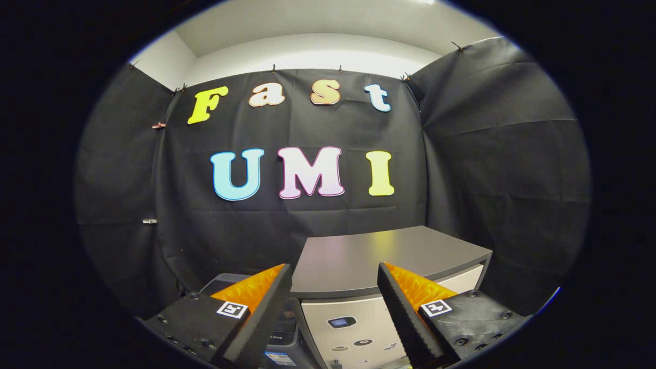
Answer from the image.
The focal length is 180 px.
The flat dark grey lid at pixel (380, 256) appears at a camera distance of 323 mm.
The real-world distance between the spot at pixel (447, 183) and the flat dark grey lid at pixel (380, 256) is approximately 769 mm.
The distance between the lens and the washing machine at pixel (364, 296) is 212 mm.
